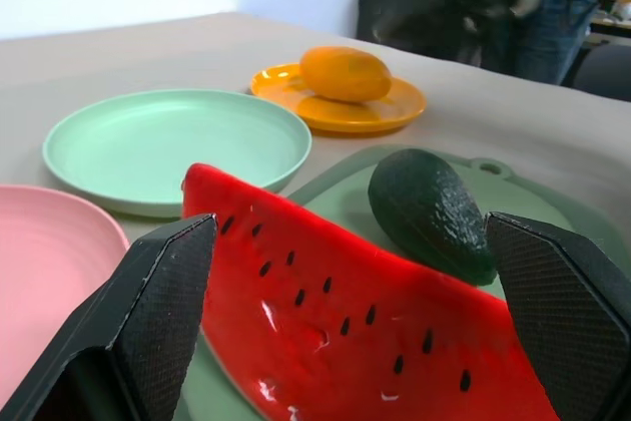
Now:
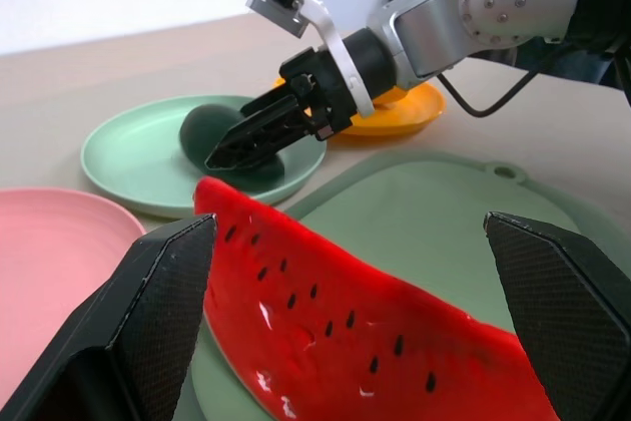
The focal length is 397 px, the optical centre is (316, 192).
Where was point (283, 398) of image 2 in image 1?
[291, 408]
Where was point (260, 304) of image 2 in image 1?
[263, 303]
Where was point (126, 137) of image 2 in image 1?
[94, 132]
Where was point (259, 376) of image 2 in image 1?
[262, 384]
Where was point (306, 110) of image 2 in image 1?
moved
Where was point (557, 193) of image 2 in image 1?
[542, 189]
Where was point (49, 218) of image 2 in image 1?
[8, 217]
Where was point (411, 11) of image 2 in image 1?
moved
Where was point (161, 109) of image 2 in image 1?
[132, 104]
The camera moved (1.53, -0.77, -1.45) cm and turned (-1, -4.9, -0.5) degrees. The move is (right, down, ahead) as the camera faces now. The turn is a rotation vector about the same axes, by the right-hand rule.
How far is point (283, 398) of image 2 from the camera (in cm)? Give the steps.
Match in image 1: (291, 408)
Lens distortion: small
Corrected for the turn = (291, 408) rotated by (1, 4.9, 0.5) degrees = (323, 399)
Disparity in x = 323 - 283 = 40 px
Pixels from centre = 323 - 316 = 7 px
Depth = (focal length · move right - pixels from centre · move ahead) / disparity = (397 · 1.53 - 7 · (-1.45)) / 40 = (607.41 - (-10.15)) / 40 = 617.56 / 40 = 15.4 cm
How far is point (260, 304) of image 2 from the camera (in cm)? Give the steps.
Match in image 1: (263, 303)
Lens distortion: small
Corrected for the turn = (263, 303) rotated by (1, 4.9, 0.5) degrees = (296, 294)
Disparity in x = 296 - 260 = 36 px
Pixels from centre = 296 - 316 = -20 px
Depth = (focal length · move right - pixels from centre · move ahead) / disparity = (397 · 1.53 - (-20) · (-1.45)) / 36 = (607.41 - 29) / 36 = 578.41 / 36 = 16.1 cm
